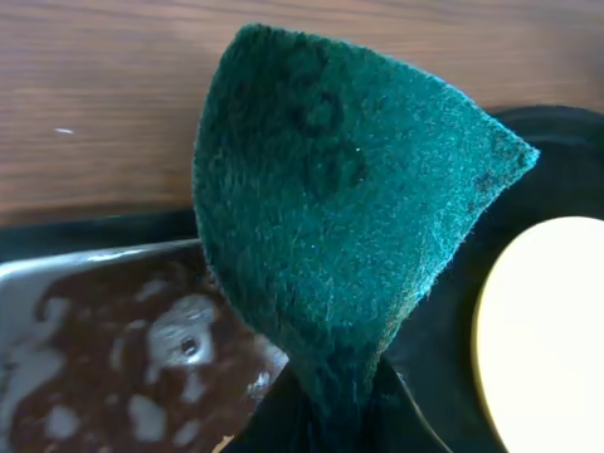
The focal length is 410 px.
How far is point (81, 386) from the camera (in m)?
0.187
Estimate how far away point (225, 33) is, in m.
0.282
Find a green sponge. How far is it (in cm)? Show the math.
Position in the image: (355, 162)
Edges: (242, 316), (407, 65)
Size in the image = √((407 − 242)² + (316 − 65)²) = 300 px
Real size ≈ 6.1 cm
Distance from the camera = focal length × real size / size in the image = 410 × 6.1 / 300 = 8.3 cm
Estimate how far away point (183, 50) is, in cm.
26.9
